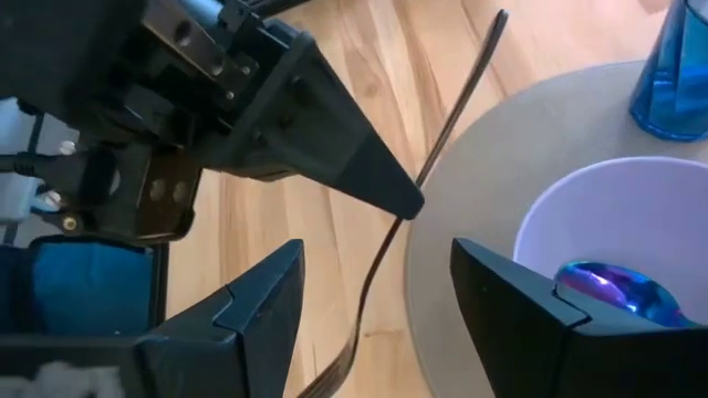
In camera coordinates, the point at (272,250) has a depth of 13.6 inches.
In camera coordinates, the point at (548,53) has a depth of 13.4 inches.
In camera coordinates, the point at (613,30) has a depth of 13.0 inches.
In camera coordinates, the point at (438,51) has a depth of 15.0 inches.
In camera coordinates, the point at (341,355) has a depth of 11.4 inches.
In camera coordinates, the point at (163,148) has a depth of 5.7 inches.
